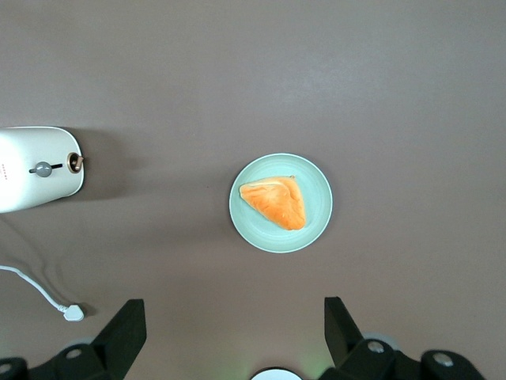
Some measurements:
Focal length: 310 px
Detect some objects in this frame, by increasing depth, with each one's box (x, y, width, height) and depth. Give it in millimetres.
1. golden bread slice: [240, 176, 66, 54], 571 mm
2. light green plate: [229, 154, 104, 99], 622 mm
3. white power plug: [0, 265, 85, 56], 659 mm

